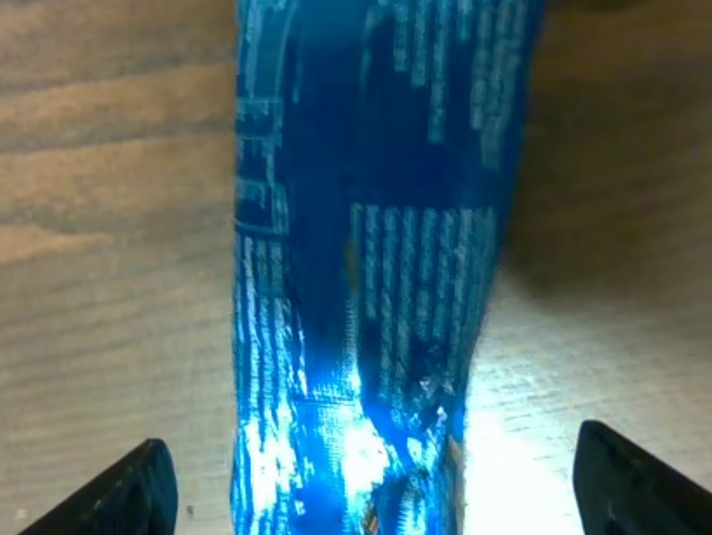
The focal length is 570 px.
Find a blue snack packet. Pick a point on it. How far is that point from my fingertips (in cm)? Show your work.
Where the fingertips would meet: at (359, 482), depth ≈ 9.5 cm
Blue snack packet: at (387, 44), depth ≈ 8.5 cm
Ahead = object depth − fingertip depth = 8.5 − 9.5 = -1.0 cm
Right of the fingertips ≈ 0.4 cm
Down from the fingertips ≈ -6.9 cm
Distance = √(ahead² + right² + down²) = √((-1.0)² + 0.4² + (-6.9)²) = 7.0 cm
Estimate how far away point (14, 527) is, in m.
0.16
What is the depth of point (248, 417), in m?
0.10
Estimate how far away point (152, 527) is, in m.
0.09
